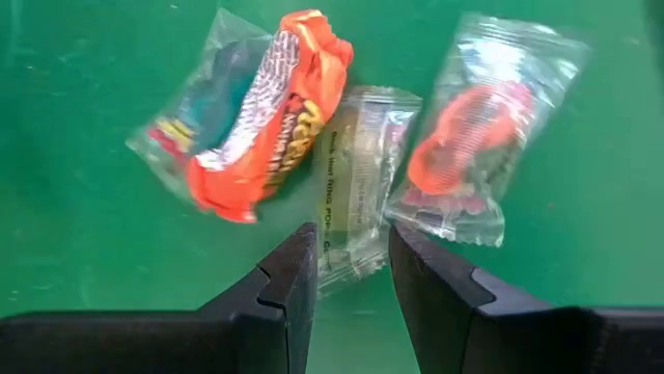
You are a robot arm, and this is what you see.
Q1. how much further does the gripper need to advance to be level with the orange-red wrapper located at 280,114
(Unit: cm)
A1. 2 cm.

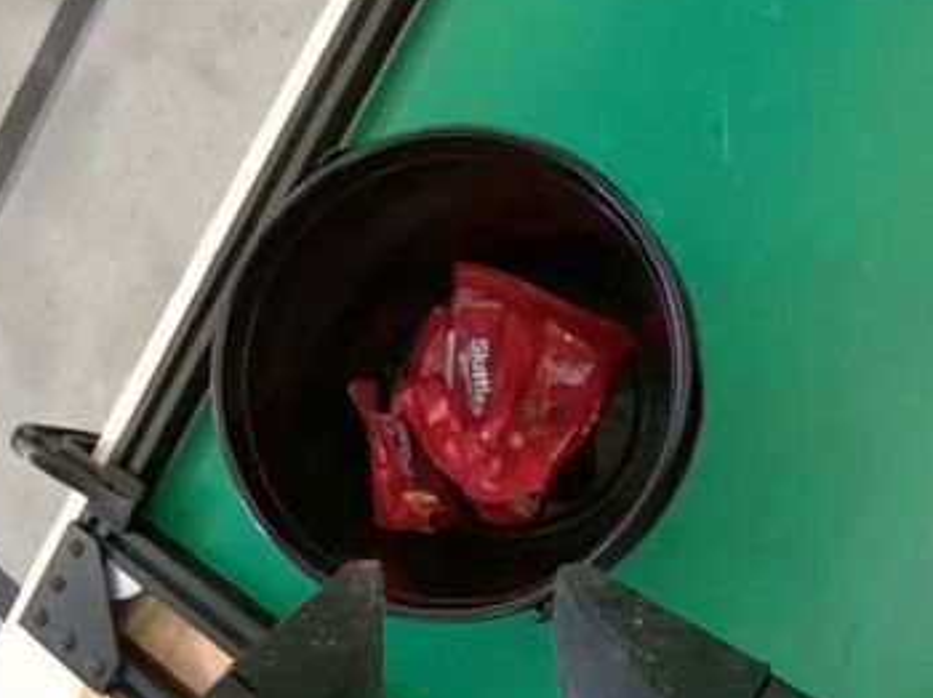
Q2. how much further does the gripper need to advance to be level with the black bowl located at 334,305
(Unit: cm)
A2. 22 cm.

